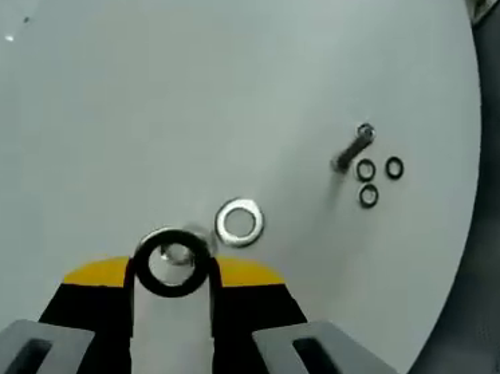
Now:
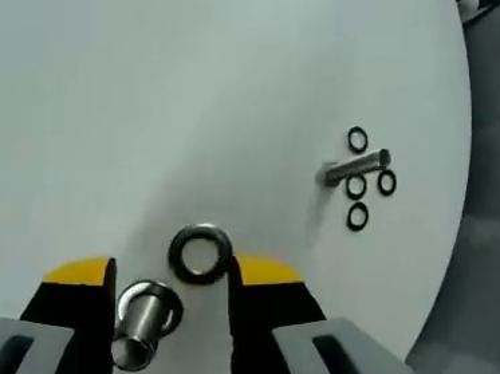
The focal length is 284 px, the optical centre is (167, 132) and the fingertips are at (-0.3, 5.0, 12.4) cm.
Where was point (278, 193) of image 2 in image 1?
[298, 179]
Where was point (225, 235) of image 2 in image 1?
[259, 209]
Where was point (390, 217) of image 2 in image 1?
[400, 200]
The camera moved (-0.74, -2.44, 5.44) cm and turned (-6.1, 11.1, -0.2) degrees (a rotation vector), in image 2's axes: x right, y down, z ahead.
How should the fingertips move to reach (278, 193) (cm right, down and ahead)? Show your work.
Same point in image 1: (298, 179)
Lens distortion: large, but it mostly cancels out here
Without the rotation = (298, 179) rotated by (6.1, -11.1, 0.2) degrees = (235, 147)
Shift in y = 147 − 193 = -46 px
Pixels from centre = 147 − 132 = 15 px
Depth = (focal length × move down − pixels from centre × move ahead) ÷ shift = (284 × (-2.44) − 15 × 5.44) ÷ (-46) = (-692.96 − 81.6) ÷ (-46) = -774.56 ÷ (-46) = 16.8 cm
Right of the camera ≈ 7.0 cm
Down from the camera ≈ 3.9 cm
From the fingertips = (right, down, depth) − fingertips = (7.0, 3.9, 16.8) − (-0.3, 5.0, 12.4) = (7.3, -1.1, 4.4) cm
If I closed now, would that point be between the fingertips? no
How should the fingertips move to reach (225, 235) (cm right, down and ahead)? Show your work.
Same point in image 1: (259, 209)
Lens distortion: small
Without the rotation = (259, 209) rotated by (6.1, -11.1, 0.2) degrees = (200, 175)
Shift in y = 175 − 235 = -60 px
Pixels from centre = 175 − 132 = 43 px
Depth = (focal length × move down − pixels from centre × move ahead) ÷ shift = (284 × (-2.44) − 43 × 5.44) ÷ (-60) = (-692.96 − 233.92) ÷ (-60) = -926.88 ÷ (-60) = 15.4 cm
Right of the camera ≈ 3.4 cm
Down from the camera ≈ 6.0 cm
From the fingertips = (right, down, depth) − fingertips = (3.4, 6.0, 15.4) − (-0.3, 5.0, 12.4) = (3.7, 1.0, 3.0) cm
If I closed now, would that point be between the fingertips? no
